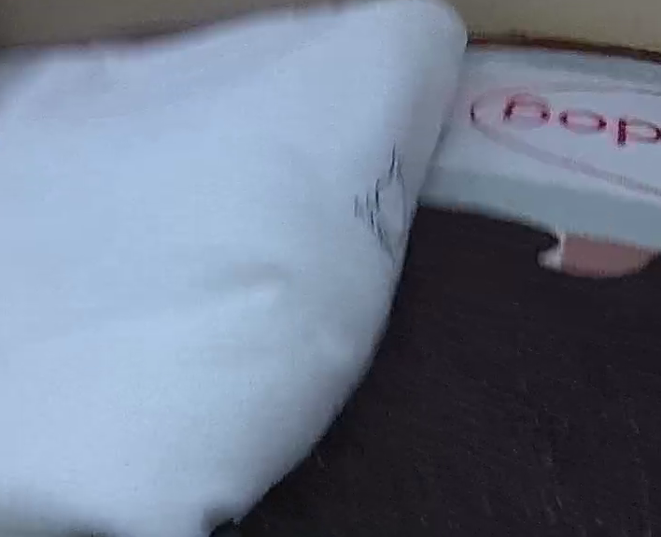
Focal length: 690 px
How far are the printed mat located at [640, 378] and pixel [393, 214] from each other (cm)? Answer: 9.7
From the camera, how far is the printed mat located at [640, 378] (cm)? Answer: 19.6
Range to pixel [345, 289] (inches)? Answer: 7.9
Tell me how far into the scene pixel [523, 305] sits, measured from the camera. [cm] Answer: 22.7
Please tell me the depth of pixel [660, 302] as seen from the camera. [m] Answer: 0.216
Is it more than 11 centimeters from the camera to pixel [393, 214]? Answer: Yes
